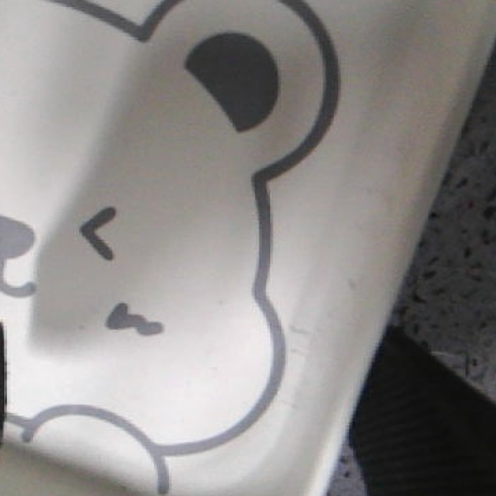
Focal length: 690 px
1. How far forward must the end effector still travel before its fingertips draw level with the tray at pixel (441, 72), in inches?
0.5 in
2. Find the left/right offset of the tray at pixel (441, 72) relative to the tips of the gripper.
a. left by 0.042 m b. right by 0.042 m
b
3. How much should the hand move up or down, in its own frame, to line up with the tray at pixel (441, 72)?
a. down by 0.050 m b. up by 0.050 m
b
